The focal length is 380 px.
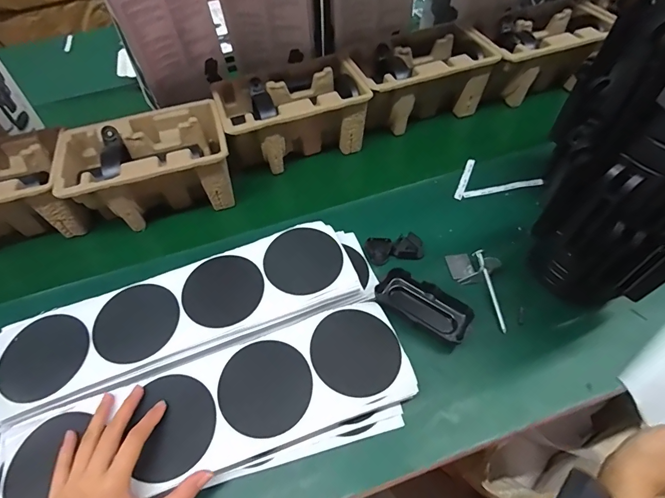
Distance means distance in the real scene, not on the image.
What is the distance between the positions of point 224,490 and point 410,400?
0.201m

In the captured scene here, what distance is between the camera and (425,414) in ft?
1.291

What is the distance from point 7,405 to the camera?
0.367 meters

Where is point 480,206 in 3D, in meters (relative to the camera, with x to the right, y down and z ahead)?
(0.213, -0.061, 0.564)

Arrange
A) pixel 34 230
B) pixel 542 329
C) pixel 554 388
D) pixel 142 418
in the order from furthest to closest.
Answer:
pixel 34 230
pixel 542 329
pixel 554 388
pixel 142 418

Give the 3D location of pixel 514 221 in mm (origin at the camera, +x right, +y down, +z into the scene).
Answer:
(252, -38, 545)

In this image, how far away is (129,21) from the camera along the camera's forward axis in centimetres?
57.0

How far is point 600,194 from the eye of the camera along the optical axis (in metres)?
0.348

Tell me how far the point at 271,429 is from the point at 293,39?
638mm

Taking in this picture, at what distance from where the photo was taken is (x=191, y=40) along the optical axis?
0.647 m

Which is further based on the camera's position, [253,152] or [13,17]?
[13,17]

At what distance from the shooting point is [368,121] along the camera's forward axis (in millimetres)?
639

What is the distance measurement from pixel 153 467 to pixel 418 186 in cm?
47.9

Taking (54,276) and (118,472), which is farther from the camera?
(54,276)

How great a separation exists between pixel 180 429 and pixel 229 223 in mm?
308

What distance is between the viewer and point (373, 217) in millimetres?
558

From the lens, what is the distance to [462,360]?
42.9 cm

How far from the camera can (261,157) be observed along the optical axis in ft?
1.998

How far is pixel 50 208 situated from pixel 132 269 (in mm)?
142

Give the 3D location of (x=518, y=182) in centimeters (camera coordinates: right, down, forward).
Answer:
(27.7, -10.0, 58.7)

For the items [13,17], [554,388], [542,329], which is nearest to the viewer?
[554,388]

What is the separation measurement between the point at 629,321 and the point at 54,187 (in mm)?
710

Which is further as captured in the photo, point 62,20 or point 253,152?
point 62,20
